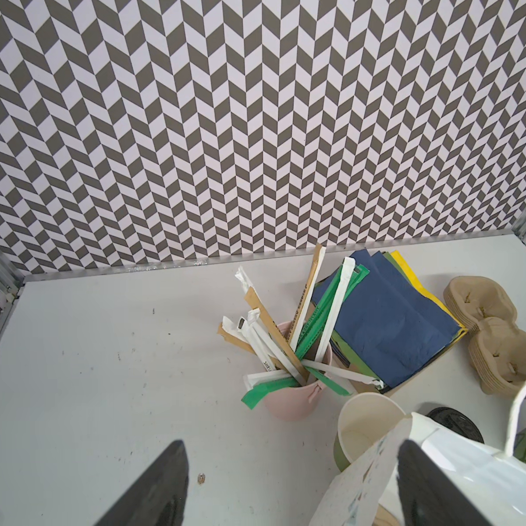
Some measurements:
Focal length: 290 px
If the wrist camera were rolled a full turn about its viewing axis before the shot, which side of the pink cup located at (291,402) would the black lid located at (449,415) appear on, right or left?
A) right
B) left
A
If you average the pixel positions of the black lid located at (449,415) and the pink cup located at (291,402), is the result to the left or right of the pink cup located at (291,402)?
A) right
B) left
A
